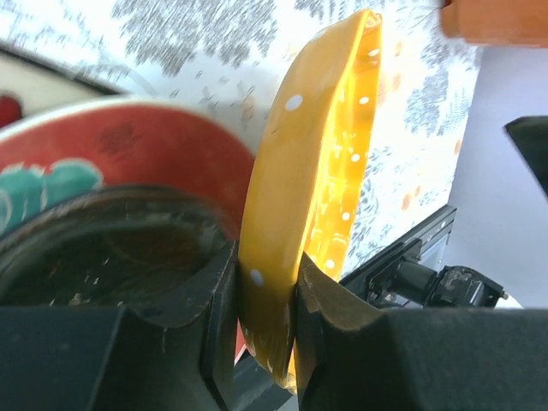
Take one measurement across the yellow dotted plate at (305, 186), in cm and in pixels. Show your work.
Actual size ≈ 13.2 cm
Edge pixels: (263, 365), (345, 20)
Size in the image = √((345 - 263)² + (365 - 20)²) = 355 px
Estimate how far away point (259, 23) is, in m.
0.23
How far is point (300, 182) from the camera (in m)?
0.10
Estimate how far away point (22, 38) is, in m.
0.14
